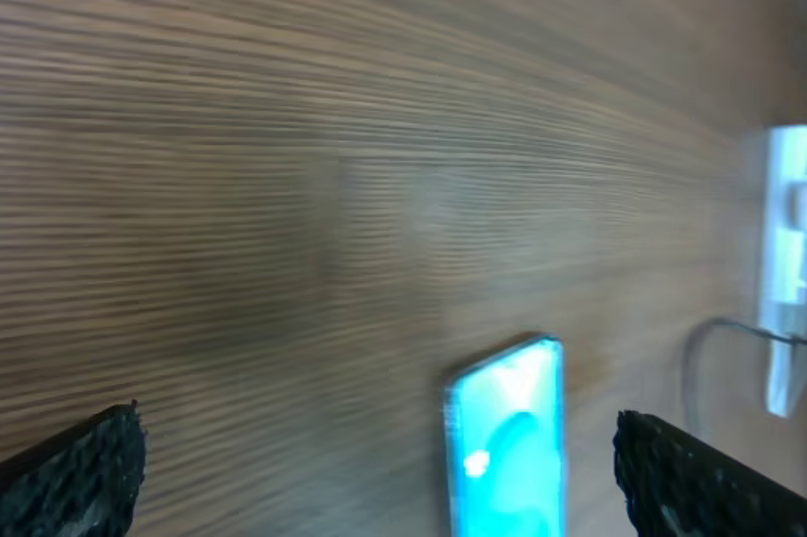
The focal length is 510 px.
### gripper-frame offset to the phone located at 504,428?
46mm right; 76mm down; 78mm forward.

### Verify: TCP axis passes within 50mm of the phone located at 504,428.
No.

